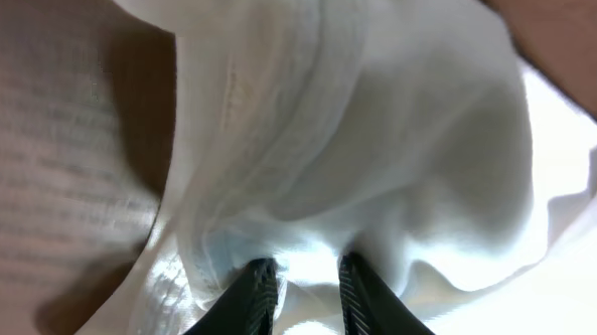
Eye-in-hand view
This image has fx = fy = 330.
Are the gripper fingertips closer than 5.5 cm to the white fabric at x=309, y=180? Yes
